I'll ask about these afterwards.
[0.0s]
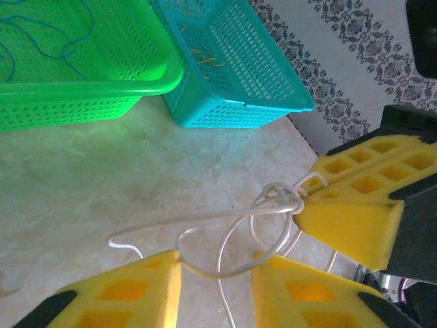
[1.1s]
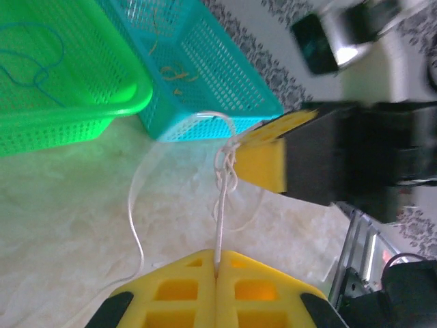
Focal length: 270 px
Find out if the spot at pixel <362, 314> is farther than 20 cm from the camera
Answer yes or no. Yes.
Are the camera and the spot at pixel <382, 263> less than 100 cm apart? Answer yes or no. Yes.
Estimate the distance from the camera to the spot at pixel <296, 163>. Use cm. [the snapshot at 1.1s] 16
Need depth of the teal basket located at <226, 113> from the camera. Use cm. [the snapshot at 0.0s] 38
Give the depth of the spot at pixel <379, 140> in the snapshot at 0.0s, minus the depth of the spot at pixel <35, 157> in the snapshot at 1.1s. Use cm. -16
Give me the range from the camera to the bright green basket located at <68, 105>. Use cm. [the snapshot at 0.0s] 24
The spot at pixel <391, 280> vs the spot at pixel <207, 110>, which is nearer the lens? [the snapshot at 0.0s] spot at pixel <207, 110>
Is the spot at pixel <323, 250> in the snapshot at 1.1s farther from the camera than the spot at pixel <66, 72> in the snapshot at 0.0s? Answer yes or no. Yes.
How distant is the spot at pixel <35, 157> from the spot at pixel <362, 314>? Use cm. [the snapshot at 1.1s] 47
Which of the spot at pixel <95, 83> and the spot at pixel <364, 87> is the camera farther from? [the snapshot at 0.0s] spot at pixel <364, 87>
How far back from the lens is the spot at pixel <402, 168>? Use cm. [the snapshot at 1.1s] 14
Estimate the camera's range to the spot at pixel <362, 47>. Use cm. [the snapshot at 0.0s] 56
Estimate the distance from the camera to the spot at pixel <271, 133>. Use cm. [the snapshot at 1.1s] 17
